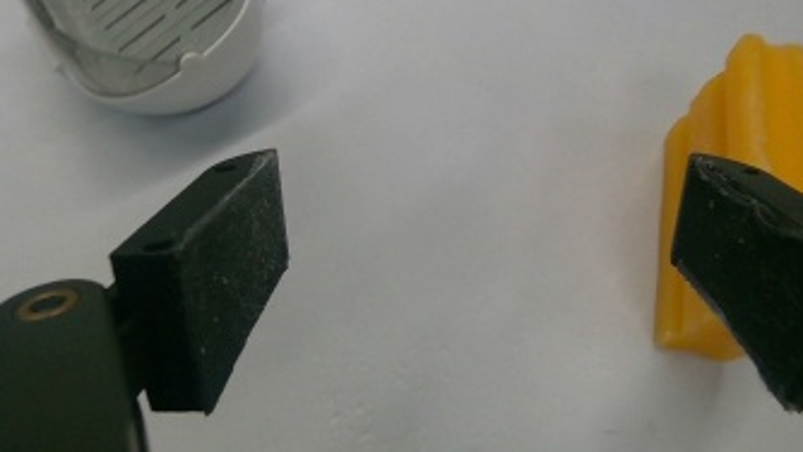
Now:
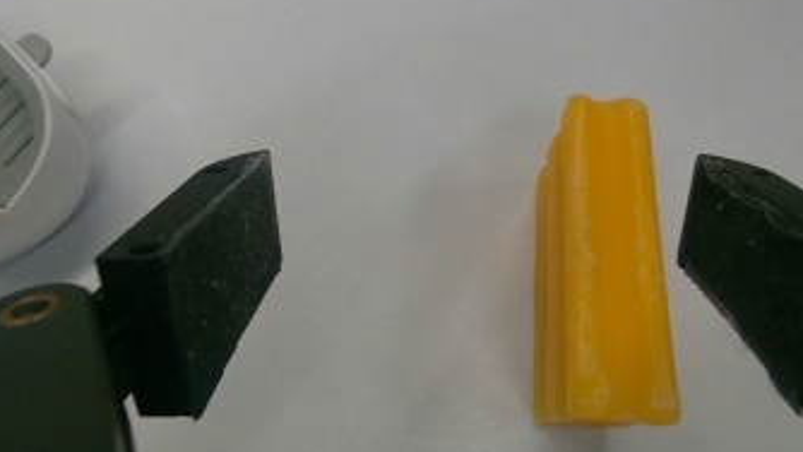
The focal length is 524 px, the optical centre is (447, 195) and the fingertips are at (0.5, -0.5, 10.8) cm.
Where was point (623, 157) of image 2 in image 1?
[794, 94]
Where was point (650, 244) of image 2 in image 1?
out of view
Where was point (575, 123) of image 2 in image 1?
[746, 61]
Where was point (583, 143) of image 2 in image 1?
[755, 76]
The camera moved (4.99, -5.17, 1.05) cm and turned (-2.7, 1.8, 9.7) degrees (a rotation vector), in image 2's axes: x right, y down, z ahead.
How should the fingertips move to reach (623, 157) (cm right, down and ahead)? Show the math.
In image 1: (794, 94)
Lens distortion: small
Without the rotation = (794, 94) rotated by (2.7, -1.8, -9.7) degrees = (751, 15)
Parallax in y = 15 - 157 = -142 px
Pixels from centre = 15 - 195 = -180 px
Depth = (focal length * move down - pixels from centre * move ahead) / parallax = (524 * (-5.17) - (-180) * 1.05) / (-142) = (-2709.08 - (-189)) / (-142) = -2520.08 / (-142) = 17.7 cm
Right of the camera = (x - centre x) * depth / focal length = (623 - 447) * 17.7 / 524 = 5.9 cm
Down from the camera = (y - centre y) * depth / focal length = (157 - 195) * 17.7 / 524 = -1.3 cm
Offset = (right, down, depth) - fingertips = (5.9, -1.3, 17.7) - (0.5, -0.5, 10.8) = (5.4, -0.8, 6.9) cm
Between the fingers? no
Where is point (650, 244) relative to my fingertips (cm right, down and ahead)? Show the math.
In image 1: out of view, so can't triangulate
Depth: about 16.1 cm
Right of the camera = (x - centre x) * depth / focal length = (650 - 447) * 16.1 / 524 = 6.2 cm
Down from the camera = (y - centre y) * depth / focal length = (244 - 195) * 16.1 / 524 = 1.5 cm
Offset = (right, down, depth) - fingertips = (6.2, 1.5, 16.1) - (0.5, -0.5, 10.8) = (5.7, 2.0, 5.3) cm
Between the fingers? no
